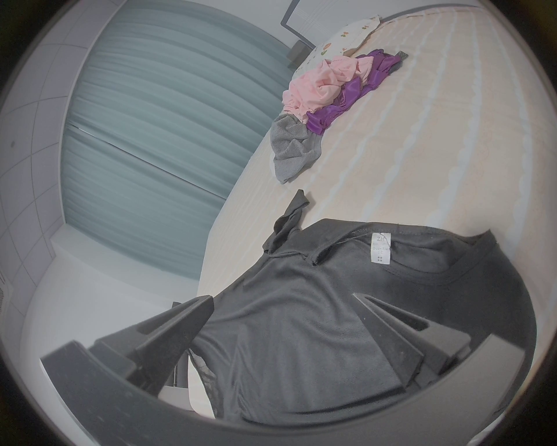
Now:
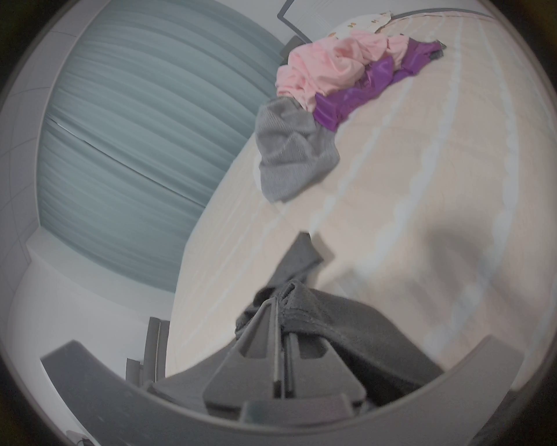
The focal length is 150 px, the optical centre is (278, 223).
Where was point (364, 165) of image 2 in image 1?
[331, 156]
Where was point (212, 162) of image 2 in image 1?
[231, 160]
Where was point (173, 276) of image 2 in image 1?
[195, 264]
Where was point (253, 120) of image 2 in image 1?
[266, 121]
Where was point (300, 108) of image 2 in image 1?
[297, 122]
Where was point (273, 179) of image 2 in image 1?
[282, 167]
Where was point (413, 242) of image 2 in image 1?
[345, 188]
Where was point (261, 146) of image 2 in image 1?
[274, 148]
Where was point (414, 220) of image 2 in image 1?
[347, 178]
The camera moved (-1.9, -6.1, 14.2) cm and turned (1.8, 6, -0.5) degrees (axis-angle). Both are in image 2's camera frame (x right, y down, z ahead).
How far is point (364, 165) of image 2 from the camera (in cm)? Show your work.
Match in image 1: (331, 156)
Lens distortion: too large to triangulate
Depth ≈ 15.0 cm
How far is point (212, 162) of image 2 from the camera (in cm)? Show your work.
Match in image 1: (231, 160)
Lens distortion: too large to triangulate
Depth ≈ 123.7 cm
